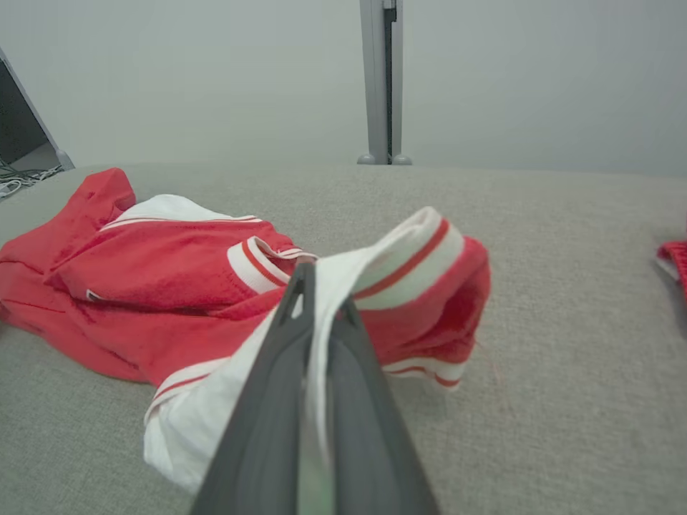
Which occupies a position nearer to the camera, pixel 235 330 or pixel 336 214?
pixel 235 330

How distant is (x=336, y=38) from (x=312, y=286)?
0.629 metres

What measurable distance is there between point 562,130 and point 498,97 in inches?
4.56

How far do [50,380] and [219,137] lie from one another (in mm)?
692

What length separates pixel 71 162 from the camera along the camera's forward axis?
3.307 ft

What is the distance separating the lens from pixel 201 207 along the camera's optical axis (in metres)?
0.324

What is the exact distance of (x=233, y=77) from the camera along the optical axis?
683 mm

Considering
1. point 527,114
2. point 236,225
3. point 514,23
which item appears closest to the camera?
point 236,225

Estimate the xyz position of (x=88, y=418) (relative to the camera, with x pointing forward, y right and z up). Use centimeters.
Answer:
(18.5, -14.4, -9.1)

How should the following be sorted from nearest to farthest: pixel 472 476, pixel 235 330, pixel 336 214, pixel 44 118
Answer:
1. pixel 472 476
2. pixel 235 330
3. pixel 336 214
4. pixel 44 118

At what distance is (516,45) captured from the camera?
520mm

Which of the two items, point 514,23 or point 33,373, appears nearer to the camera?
point 33,373

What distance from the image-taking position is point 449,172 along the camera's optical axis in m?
0.373

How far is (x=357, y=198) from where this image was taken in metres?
0.333

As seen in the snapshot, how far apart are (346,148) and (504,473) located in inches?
25.45

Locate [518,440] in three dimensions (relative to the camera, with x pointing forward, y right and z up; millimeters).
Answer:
(158, 77, -81)

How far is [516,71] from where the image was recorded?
1.780 ft

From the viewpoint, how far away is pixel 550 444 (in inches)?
6.11

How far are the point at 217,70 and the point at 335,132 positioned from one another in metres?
0.272

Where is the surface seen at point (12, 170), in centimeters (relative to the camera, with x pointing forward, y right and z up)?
(153.9, -160.9, 42.4)

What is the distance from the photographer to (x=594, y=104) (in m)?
0.538

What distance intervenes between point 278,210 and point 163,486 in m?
0.230

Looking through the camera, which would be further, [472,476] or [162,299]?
[162,299]
